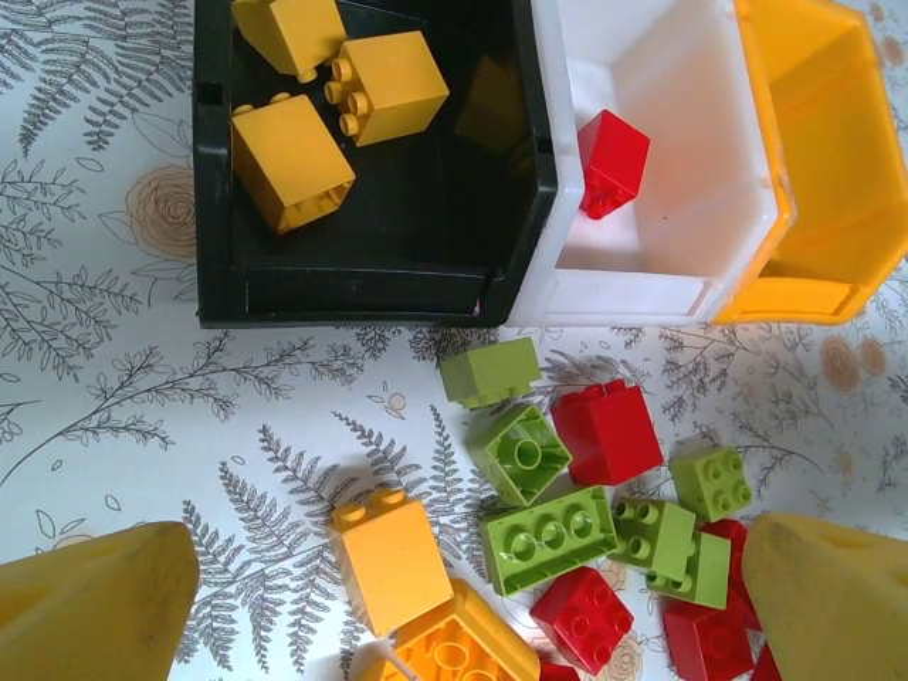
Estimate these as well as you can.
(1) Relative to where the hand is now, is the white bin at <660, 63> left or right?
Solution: right
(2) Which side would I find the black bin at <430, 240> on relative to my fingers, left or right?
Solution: left
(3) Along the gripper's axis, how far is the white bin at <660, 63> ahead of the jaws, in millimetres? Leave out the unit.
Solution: 270
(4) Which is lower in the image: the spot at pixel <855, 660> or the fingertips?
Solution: The spot at pixel <855, 660>.
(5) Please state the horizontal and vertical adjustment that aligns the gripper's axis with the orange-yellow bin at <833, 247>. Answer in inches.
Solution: right: 9.0 / down: 0.9
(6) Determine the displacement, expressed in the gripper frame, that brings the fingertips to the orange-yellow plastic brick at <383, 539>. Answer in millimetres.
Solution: left: 29 / down: 78 / forward: 77
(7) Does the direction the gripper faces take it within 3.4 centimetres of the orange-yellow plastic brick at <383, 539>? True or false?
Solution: False.
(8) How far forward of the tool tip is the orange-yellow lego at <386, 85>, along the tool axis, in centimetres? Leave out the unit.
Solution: 18.6
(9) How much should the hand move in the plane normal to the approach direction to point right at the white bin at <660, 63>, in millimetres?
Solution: right: 108 / up: 78
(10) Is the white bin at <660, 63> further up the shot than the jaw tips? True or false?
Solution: True.
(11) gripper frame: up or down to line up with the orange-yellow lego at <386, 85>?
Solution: up
